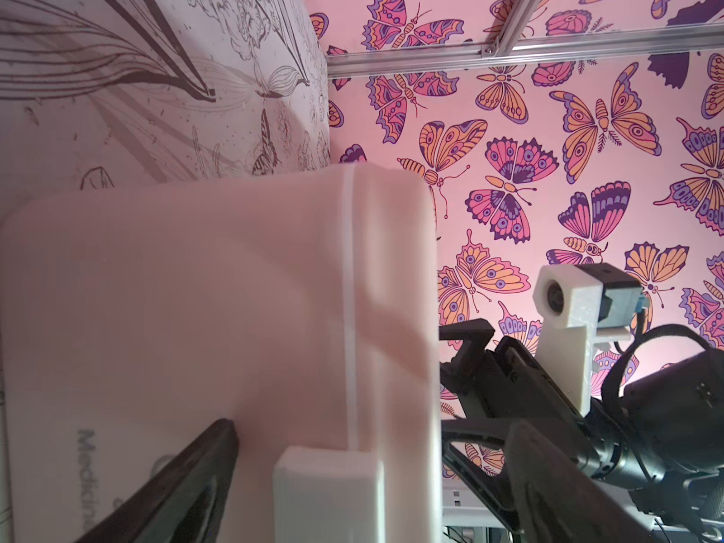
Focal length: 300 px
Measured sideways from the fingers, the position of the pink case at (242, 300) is 4.0 centimetres left.
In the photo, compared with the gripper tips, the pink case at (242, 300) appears higher.
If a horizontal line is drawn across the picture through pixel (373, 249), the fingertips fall below it.
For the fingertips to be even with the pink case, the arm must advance 1.6 centimetres.
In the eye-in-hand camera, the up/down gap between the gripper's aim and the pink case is 3.7 centimetres up.
